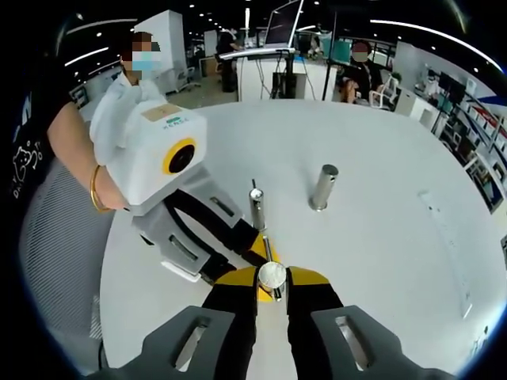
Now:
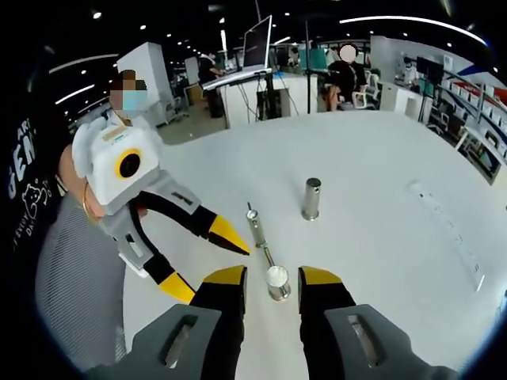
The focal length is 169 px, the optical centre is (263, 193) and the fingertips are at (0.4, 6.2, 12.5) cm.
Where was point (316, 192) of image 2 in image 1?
[331, 181]
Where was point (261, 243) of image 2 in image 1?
[260, 228]
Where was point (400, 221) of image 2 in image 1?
[405, 229]
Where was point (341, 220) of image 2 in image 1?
[349, 216]
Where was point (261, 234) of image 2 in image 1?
[261, 218]
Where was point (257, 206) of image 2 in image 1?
[263, 186]
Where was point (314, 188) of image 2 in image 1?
[330, 176]
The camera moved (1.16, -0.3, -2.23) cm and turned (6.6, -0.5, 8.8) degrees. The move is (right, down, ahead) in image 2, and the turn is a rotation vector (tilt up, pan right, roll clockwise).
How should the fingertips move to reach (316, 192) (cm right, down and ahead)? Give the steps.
Match in image 1: (331, 181)
Lens distortion: too large to triangulate
Estimated depth ≈ 20.3 cm
Right of the camera = (x − centre x) × depth / focal length = (316 − 263) × 20.3 / 169 = 6.4 cm
Down from the camera = (y − centre y) × depth / focal length = (192 − 193) × 20.3 / 169 = -0.1 cm
From the fingertips = (right, down, depth) − fingertips = (6.4, -0.1, 20.3) − (0.4, 6.2, 12.5) = (6.0, -6.3, 7.8) cm
Between the fingers? no
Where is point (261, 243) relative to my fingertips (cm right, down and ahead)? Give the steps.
Match in image 1: (260, 228)
Lens distortion: small
With the camera's turn undone = (260, 228) rotated by (-6.6, 0.5, -8.8) degrees = (268, 249)
Shift in x = 268 − 261 = 7 px, too small to triangulate
Estimated depth ≈ 21.4 cm
Right of the camera ≈ -0.4 cm
Down from the camera ≈ 6.6 cm
From the fingertips = (right, down, depth) − fingertips = (-0.4, 6.6, 21.4) − (0.4, 6.2, 12.5) = (-0.8, 0.4, 8.9) cm
Between the fingers? no
